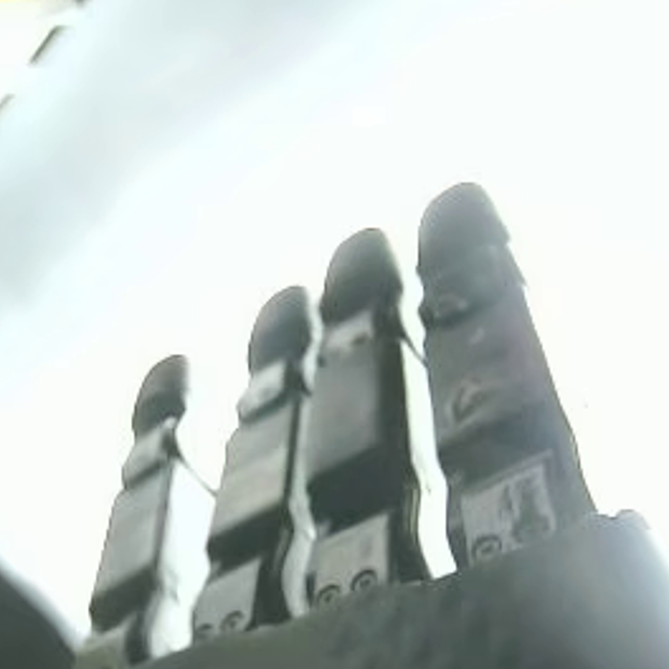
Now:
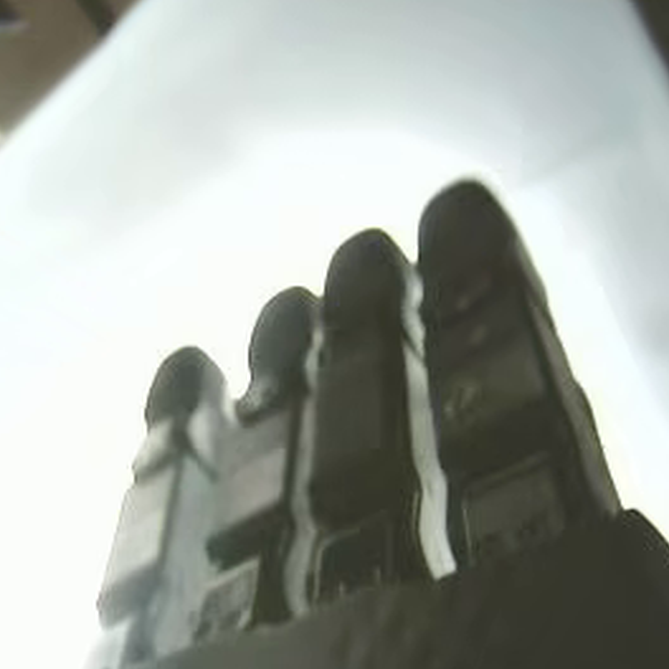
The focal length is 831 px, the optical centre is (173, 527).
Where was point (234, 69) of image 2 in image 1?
out of view
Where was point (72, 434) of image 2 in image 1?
[201, 305]
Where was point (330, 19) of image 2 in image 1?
out of view
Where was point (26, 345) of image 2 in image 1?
[148, 203]
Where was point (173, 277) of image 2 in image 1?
[319, 103]
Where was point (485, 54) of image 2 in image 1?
out of view
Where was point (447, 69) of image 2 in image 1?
out of view
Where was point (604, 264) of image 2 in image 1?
out of view
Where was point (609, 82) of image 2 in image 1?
out of view
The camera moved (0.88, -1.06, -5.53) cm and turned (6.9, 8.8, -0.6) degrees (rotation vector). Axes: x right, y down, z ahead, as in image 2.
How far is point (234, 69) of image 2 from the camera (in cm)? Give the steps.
In image 1: out of view, so can't triangulate
Estimated depth ≈ 46.7 cm
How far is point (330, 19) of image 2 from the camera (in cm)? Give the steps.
In image 1: out of view, so can't triangulate
Estimated depth ≈ 44.3 cm
